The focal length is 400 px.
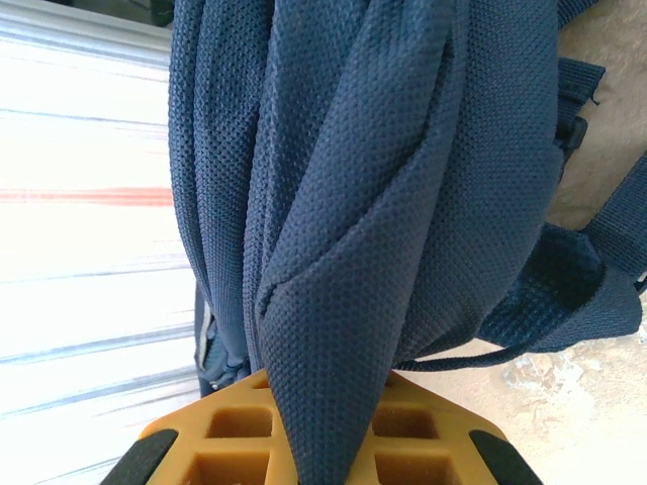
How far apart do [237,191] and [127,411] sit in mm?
640

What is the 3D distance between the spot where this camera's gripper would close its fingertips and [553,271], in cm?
7.9

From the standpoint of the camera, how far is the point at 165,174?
2.013ft

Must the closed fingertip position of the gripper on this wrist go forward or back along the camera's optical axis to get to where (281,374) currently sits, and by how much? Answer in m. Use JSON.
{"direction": "back", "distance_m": 0.037}

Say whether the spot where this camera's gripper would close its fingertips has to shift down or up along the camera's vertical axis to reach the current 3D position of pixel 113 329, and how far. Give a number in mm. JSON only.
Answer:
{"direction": "down", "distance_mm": 94}

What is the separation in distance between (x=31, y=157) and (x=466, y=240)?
24.83 inches

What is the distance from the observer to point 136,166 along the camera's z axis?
23.33 inches

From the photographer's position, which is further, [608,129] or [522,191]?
[608,129]

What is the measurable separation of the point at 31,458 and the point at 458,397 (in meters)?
0.592

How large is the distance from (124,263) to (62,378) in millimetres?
177

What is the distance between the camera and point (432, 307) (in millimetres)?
72

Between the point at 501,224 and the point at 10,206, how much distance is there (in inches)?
24.78

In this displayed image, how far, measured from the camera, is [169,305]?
61.5 cm

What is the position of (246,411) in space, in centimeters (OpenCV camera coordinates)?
(-1.4, 3.0, 7.0)

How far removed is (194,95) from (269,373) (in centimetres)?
5.0

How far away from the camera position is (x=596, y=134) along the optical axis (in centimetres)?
16.5

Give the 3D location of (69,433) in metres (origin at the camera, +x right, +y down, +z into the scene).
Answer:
(-0.360, 0.270, 0.548)

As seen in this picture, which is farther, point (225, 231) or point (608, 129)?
point (608, 129)

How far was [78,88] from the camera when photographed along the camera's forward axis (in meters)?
0.554

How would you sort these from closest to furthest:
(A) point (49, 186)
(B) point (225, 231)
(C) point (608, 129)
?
(B) point (225, 231)
(C) point (608, 129)
(A) point (49, 186)

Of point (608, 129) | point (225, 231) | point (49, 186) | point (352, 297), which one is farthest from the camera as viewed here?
point (49, 186)

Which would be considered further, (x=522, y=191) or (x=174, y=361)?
(x=174, y=361)

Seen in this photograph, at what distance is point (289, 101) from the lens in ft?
0.199

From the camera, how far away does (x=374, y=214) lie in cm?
5.4

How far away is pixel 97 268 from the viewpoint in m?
0.565

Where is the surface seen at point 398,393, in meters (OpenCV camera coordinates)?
(0.014, 0.029, 0.075)

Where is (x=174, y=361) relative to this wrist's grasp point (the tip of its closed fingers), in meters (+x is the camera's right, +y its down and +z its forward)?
(-0.239, 0.153, 0.525)
